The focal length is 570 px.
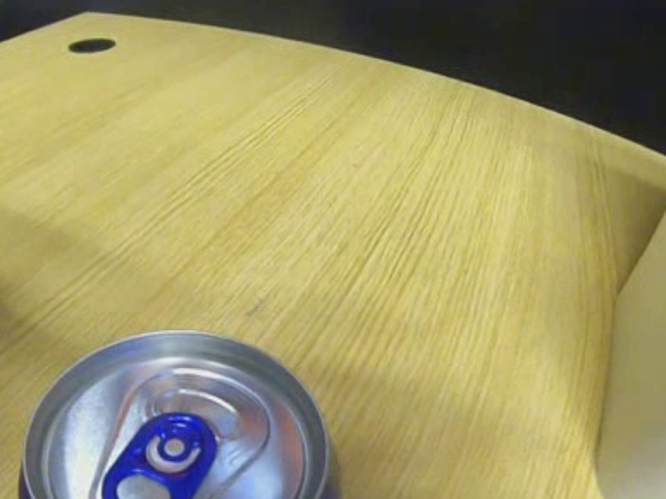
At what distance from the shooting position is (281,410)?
0.090 metres

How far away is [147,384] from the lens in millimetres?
89

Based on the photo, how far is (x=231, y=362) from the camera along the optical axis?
95 mm

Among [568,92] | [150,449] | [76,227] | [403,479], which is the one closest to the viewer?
[150,449]

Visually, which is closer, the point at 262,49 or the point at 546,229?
the point at 546,229

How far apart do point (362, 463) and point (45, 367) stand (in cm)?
13.7

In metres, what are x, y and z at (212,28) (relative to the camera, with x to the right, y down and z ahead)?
(-0.121, -0.287, 0.572)

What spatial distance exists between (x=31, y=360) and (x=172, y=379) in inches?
5.89

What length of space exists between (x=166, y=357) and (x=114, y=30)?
23.64 inches

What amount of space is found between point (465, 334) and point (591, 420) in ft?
0.257

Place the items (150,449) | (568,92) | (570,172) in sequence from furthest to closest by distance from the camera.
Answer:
(568,92) → (570,172) → (150,449)

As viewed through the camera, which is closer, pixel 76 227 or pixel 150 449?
pixel 150 449

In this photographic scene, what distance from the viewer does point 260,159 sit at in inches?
13.84

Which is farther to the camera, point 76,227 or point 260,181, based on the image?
point 260,181

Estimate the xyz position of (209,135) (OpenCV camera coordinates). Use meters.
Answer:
(-0.083, -0.091, 0.369)

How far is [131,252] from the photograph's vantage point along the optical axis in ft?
0.868

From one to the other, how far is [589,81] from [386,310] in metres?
0.381

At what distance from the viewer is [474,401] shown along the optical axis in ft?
0.741

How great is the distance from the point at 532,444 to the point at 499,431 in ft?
0.056

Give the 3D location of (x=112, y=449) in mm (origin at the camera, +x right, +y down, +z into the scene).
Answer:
(-35, 37, 79)

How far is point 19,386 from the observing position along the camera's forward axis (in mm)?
190

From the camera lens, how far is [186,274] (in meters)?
0.258

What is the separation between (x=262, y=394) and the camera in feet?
0.300
